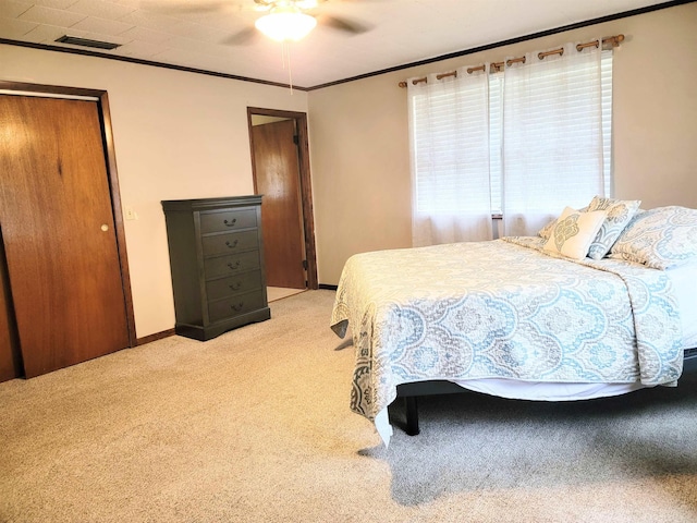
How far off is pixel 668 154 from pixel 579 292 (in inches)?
83.0

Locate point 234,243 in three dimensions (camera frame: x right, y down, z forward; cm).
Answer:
(-100, -16, 419)

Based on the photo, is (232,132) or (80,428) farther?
(232,132)

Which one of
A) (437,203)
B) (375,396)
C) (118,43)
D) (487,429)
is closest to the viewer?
(375,396)

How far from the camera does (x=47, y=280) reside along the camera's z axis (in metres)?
3.44

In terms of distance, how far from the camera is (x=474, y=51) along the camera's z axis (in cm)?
420

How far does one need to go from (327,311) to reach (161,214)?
1770 mm

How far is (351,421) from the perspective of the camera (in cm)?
250

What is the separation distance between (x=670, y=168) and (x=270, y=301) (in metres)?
3.83

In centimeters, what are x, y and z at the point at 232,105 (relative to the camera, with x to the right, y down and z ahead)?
(-115, -155, 471)

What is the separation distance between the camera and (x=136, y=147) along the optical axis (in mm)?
3920

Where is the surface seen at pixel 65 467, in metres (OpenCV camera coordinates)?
(-1.31, 0.96, 2.21)

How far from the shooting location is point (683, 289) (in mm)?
2166

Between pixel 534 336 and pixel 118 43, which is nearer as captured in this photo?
pixel 534 336

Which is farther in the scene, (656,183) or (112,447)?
(656,183)

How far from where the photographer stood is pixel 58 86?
3.46 meters

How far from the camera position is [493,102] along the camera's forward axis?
4168 mm

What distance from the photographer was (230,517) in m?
1.81

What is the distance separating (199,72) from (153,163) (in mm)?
1011

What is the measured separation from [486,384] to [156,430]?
67.3 inches

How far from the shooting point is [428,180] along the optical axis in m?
4.64

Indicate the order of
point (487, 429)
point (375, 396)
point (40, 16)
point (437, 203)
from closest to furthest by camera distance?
point (375, 396) < point (487, 429) < point (40, 16) < point (437, 203)

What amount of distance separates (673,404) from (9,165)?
4.27m
